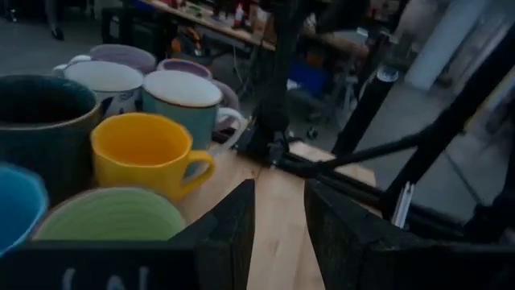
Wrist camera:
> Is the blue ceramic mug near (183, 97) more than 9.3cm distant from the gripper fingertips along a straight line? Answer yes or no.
yes
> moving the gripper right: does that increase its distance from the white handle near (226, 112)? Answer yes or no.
yes
